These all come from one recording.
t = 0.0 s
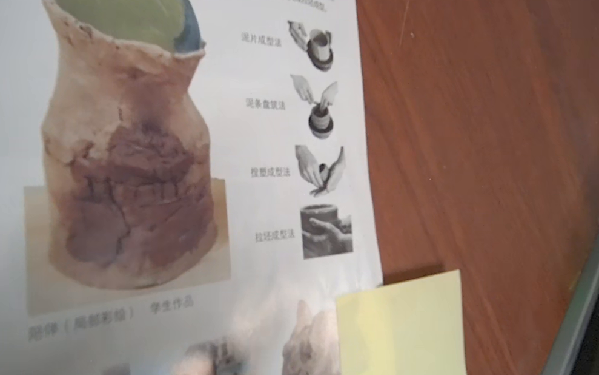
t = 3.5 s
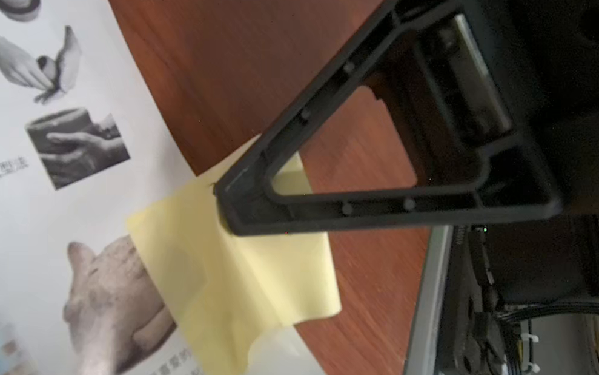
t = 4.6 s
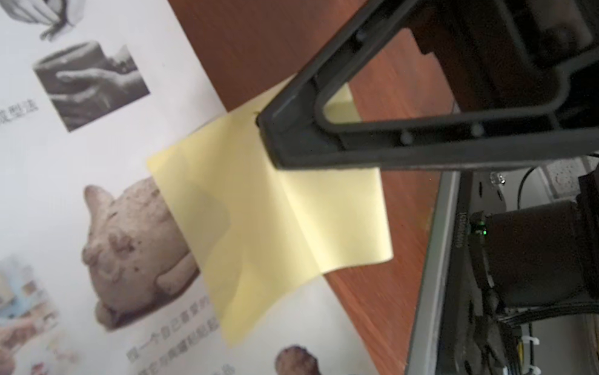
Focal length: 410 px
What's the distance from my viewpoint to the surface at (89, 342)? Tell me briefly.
Close to 9.3 centimetres.
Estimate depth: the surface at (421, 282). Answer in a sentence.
It's roughly 22.3 centimetres from the lens.
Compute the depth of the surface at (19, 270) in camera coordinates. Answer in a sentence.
The depth is 8.4 centimetres.
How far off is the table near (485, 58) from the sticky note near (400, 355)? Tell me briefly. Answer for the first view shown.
About 15.6 centimetres apart.
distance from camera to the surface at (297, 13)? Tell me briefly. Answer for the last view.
About 17.9 centimetres.
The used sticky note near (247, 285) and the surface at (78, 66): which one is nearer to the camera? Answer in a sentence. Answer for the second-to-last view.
The surface at (78, 66) is nearer.
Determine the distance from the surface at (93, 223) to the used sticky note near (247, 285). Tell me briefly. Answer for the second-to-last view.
5.2 centimetres
